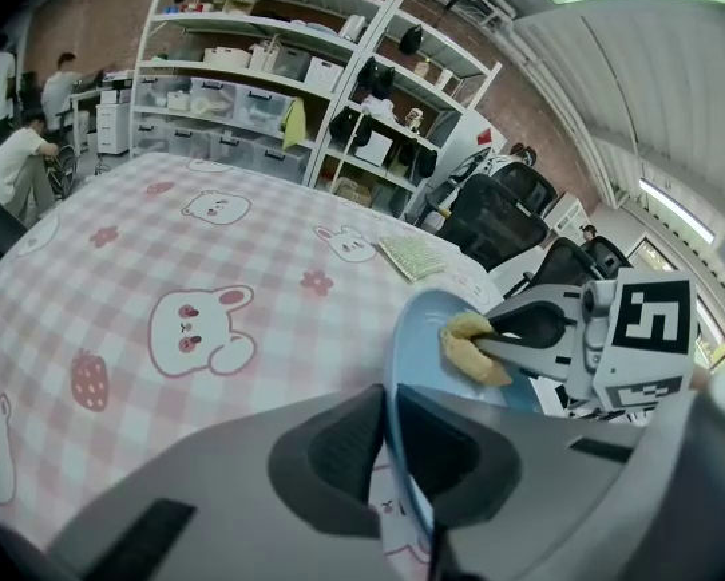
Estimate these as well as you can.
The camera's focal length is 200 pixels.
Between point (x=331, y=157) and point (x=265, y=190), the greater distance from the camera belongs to point (x=331, y=157).
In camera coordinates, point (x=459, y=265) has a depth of 16.2 inches.
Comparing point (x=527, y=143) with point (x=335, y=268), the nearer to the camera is point (x=335, y=268).
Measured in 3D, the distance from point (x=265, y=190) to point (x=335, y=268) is 7.6 inches.
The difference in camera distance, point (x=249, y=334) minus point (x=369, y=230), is -7.5 inches.
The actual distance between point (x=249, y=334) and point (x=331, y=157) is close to 84.9 inches.
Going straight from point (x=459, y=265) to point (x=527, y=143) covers 116.5 inches.
